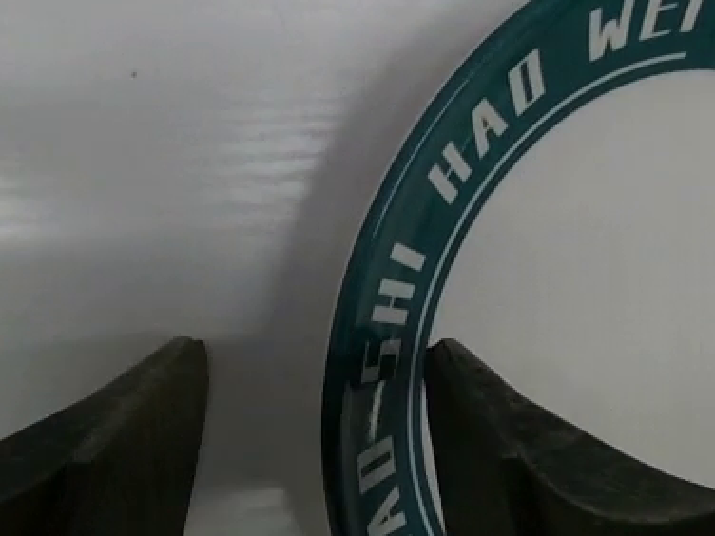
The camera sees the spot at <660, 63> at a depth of 16.7 cm.
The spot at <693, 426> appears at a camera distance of 18.6 cm.
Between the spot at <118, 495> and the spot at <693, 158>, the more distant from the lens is the spot at <693, 158>.
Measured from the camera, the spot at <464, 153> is 14.7 cm away.
